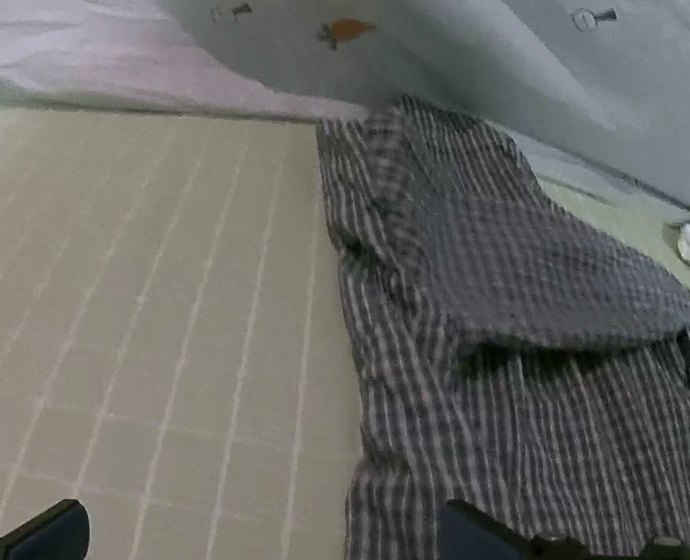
Question: From this vantage point, how far off is the spot at column 428, row 37?
[1] 115 centimeters
[2] 55 centimeters
Answer: [2] 55 centimeters

Question: From this vantage point, how far off is the spot at column 217, row 368?
[1] 51 centimeters
[2] 31 centimeters
Answer: [2] 31 centimeters

Question: From this vantage point, how far off is the spot at column 244, row 328?
[1] 17 centimeters
[2] 4 centimeters
[3] 9 centimeters
[4] 34 centimeters
Answer: [4] 34 centimeters

Question: From this vantage point, how far off is the spot at column 54, row 211?
[1] 22 centimeters
[2] 38 centimeters
[3] 65 centimeters
[4] 110 centimeters
Answer: [2] 38 centimeters

Question: From this vantage point, how far off is the spot at column 239, row 412?
[1] 9 centimeters
[2] 19 centimeters
[3] 29 centimeters
[4] 13 centimeters
Answer: [3] 29 centimeters

Question: From this vantage point, how far off is the spot at column 630, row 545?
[1] 13 centimeters
[2] 28 centimeters
Answer: [2] 28 centimeters

Question: Along the viewing direction, how far away is the spot at column 319, row 436?
[1] 43 centimeters
[2] 29 centimeters
Answer: [2] 29 centimeters

